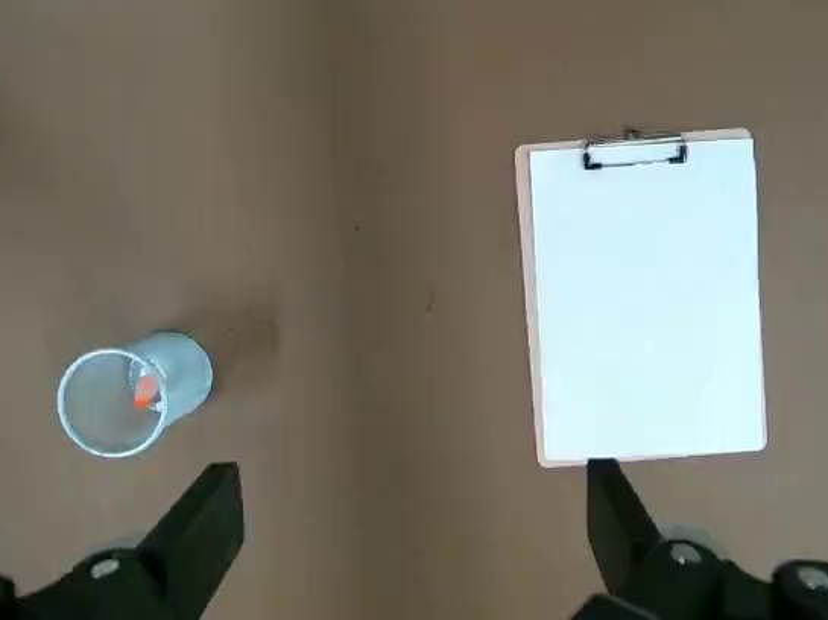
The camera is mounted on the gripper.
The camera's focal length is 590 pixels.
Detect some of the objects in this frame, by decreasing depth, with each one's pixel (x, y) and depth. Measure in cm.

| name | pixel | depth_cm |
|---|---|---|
| clipboard with white paper | [640, 253] | 56.2 |
| small orange object | [146, 389] | 52.7 |
| translucent plastic cup | [111, 401] | 51.8 |

